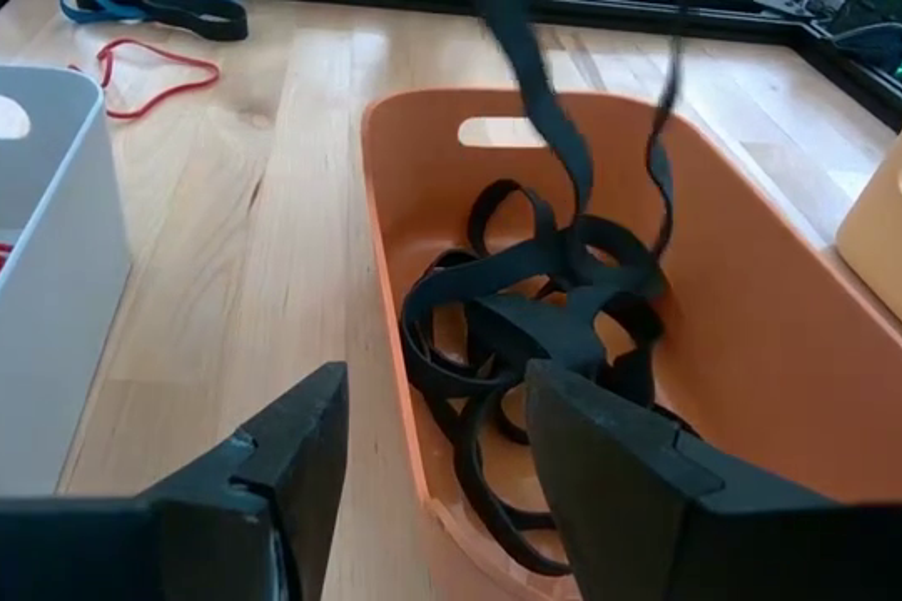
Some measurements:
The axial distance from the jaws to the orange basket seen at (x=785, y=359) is 70 mm.
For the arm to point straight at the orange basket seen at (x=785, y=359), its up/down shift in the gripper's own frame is 29 mm down.
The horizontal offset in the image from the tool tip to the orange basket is 129 mm right.
